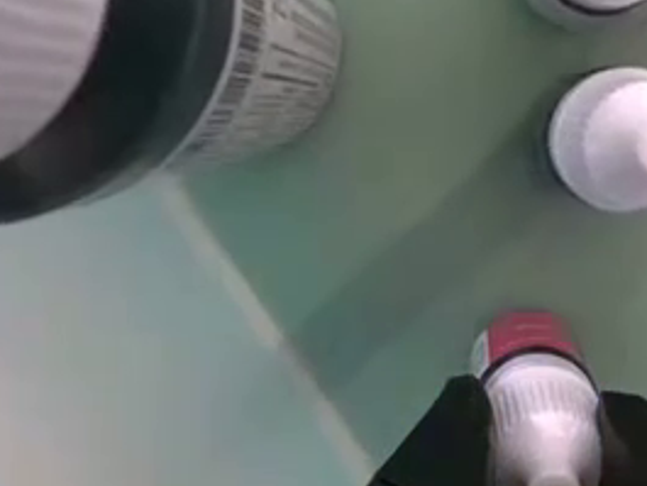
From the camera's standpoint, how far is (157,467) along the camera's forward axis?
0.143 metres

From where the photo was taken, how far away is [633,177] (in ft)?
0.265

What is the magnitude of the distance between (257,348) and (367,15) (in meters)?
0.057

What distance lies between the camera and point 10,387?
144 millimetres

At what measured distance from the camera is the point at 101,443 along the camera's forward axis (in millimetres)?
143

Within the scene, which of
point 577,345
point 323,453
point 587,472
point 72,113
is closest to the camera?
point 72,113

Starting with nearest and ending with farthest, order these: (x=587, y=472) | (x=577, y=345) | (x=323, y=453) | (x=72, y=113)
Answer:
(x=72, y=113)
(x=587, y=472)
(x=577, y=345)
(x=323, y=453)

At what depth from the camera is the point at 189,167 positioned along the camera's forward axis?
7.6 centimetres

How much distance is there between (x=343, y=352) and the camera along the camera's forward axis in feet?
0.440

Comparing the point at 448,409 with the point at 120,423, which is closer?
the point at 448,409

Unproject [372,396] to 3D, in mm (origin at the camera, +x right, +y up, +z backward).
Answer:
(9, -26, -135)

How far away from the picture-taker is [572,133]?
8.8 cm

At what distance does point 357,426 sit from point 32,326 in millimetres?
56

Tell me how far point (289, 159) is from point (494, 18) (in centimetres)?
3.9

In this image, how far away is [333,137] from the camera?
0.420 feet

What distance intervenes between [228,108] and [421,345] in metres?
0.074

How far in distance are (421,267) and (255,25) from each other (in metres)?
0.070

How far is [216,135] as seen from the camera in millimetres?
71

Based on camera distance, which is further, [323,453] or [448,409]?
[323,453]

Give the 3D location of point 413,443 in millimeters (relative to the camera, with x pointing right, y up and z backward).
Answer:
(10, -21, -83)

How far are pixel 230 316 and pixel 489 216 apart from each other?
1.80 inches

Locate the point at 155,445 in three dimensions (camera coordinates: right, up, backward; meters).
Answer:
(-0.028, -0.035, -0.142)

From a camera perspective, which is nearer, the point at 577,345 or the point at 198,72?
the point at 198,72
